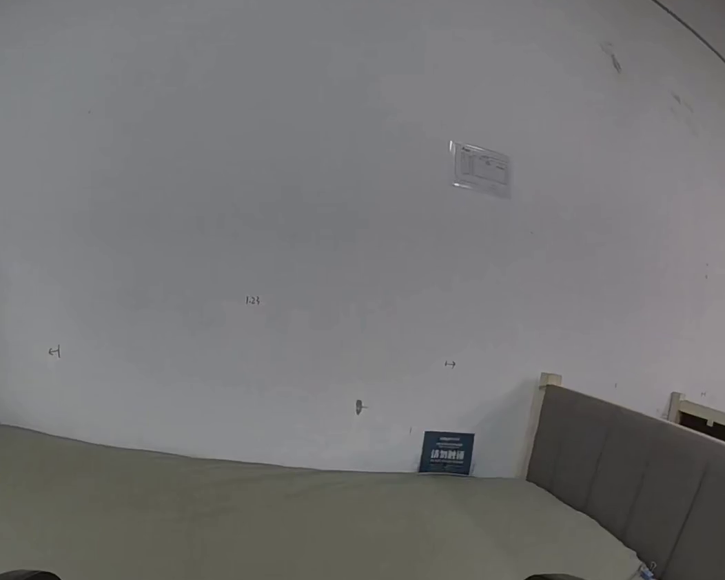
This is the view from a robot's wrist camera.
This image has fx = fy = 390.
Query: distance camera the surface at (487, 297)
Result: 1211 millimetres
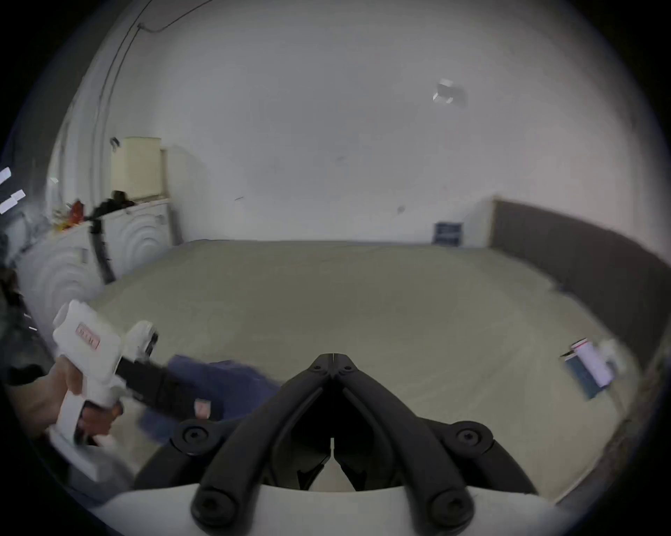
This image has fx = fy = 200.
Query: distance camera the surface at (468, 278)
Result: 626 millimetres
